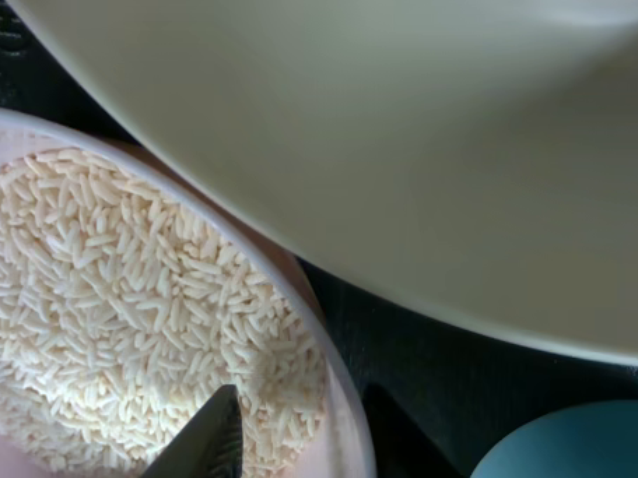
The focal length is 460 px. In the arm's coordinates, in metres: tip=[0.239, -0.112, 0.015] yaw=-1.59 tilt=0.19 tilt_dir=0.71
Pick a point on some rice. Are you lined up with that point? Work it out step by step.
Rice: at (109, 313)
Where the gripper would land: (303, 393)
Offset right in the picture ~ -0.042 m
Offset up in the picture ~ 0.016 m
Picture right, in the arm's axes = (cos(yaw), sin(yaw)) = (cos(-1.59), sin(-1.59)) = (-0.019, -1.000)
Picture up, in the arm's axes = (-sin(yaw), cos(yaw)) = (1.000, -0.019)
Move = offset right * picture right + offset up * picture up = -0.042 * (-0.019, -1.000) + 0.016 * (1.000, -0.019) = (0.017, 0.042) m
New position = tip + move = (0.239, -0.112) + (0.017, 0.042) = (0.256, -0.070) m
Length of the move = sqrt(0.017**2 + 0.042**2) = 0.045 m
Lined up (within 0.02 m)? 0.045 >= 0.02, so no
